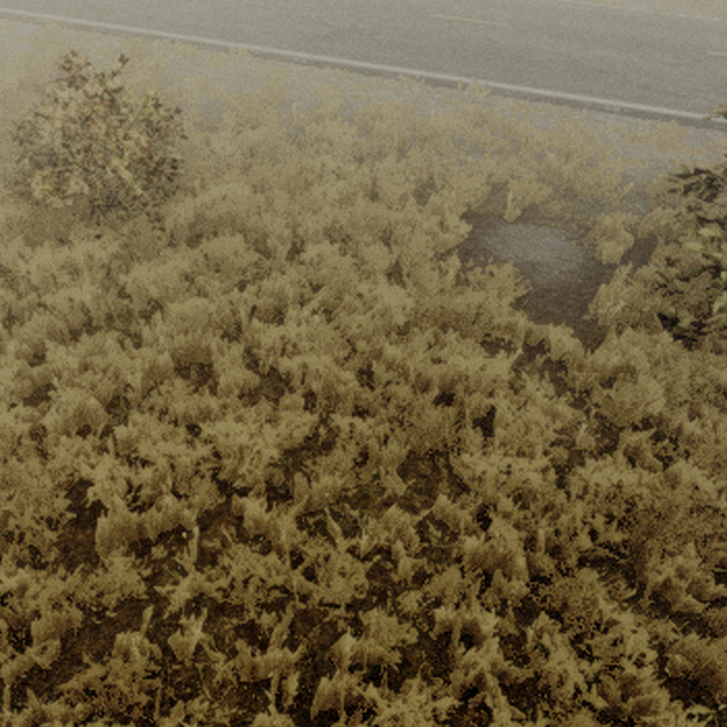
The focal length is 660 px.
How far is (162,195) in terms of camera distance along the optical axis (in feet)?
26.6

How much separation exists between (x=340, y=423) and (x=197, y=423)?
1.34 m

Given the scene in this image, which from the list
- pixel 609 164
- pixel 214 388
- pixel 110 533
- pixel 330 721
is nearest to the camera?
pixel 330 721

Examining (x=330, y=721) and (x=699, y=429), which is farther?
(x=699, y=429)

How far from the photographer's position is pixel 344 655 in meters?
4.66

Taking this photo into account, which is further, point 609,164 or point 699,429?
point 609,164

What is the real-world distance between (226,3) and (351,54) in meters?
3.95

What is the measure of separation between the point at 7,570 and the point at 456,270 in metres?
6.04

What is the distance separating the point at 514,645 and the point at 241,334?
3746 millimetres

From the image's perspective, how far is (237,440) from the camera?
5.42m

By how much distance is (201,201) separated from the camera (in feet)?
26.1

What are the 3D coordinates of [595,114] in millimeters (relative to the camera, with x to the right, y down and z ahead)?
(4027, -4492, 12421)

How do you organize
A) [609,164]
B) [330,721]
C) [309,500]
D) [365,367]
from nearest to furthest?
1. [330,721]
2. [309,500]
3. [365,367]
4. [609,164]

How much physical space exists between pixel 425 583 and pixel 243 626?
142 centimetres

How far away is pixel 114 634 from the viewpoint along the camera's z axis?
15.1 feet

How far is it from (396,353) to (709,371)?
3.17m

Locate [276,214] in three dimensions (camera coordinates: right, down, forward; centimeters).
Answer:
(-114, -193, 831)

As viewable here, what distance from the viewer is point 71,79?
22.6 feet

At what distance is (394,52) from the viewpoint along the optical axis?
43.6ft

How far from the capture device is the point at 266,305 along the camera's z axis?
23.5ft

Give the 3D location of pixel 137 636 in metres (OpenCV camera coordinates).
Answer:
(-1.45, 1.72, 4.15)

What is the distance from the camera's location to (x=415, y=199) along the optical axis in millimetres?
8987

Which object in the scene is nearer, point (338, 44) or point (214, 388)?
point (214, 388)
